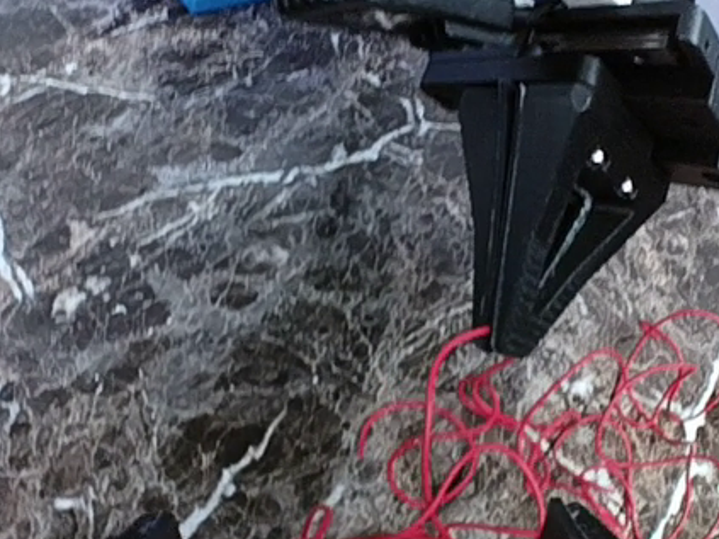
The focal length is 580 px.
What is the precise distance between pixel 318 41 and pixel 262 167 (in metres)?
0.125

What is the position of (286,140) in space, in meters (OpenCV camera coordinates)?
(-0.038, -0.067, 0.298)

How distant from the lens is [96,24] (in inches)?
12.80

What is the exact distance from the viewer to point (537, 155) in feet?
0.501

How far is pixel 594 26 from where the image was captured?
0.470ft

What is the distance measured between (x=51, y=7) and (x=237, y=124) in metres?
0.177

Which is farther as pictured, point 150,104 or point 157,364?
point 150,104

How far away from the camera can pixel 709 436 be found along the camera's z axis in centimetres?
24.5

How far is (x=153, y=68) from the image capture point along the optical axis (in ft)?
1.015

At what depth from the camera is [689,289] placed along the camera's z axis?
300 mm

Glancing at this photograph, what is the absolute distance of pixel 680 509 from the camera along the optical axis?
8.66 inches

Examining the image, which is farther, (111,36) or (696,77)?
(111,36)

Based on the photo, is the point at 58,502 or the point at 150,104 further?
the point at 150,104

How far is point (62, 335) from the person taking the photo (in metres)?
0.209

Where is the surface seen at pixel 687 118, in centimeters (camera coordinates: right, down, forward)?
(9.3, -4.2, 14.4)

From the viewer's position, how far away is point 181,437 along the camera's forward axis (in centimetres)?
19.9

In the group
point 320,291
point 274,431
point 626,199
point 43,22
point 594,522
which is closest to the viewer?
point 594,522

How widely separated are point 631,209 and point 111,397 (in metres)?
0.193

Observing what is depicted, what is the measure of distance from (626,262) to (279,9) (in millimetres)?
251

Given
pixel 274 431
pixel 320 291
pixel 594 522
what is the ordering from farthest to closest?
pixel 320 291, pixel 274 431, pixel 594 522

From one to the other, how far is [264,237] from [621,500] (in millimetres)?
195

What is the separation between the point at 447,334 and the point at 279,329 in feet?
0.237

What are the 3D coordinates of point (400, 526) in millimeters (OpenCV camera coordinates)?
(15, 93, 198)
